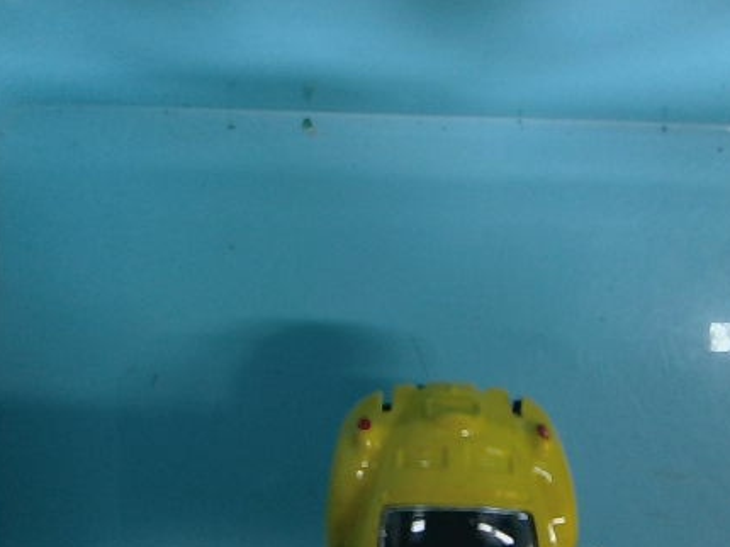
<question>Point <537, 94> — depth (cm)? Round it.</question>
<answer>17 cm</answer>
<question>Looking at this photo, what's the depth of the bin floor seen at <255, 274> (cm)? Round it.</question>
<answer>19 cm</answer>
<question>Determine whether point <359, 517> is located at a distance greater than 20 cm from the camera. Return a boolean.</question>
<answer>false</answer>
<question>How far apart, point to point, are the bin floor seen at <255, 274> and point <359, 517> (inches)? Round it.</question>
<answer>3 in</answer>
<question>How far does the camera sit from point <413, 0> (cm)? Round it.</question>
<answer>11 cm</answer>
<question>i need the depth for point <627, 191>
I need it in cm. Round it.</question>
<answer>19 cm</answer>
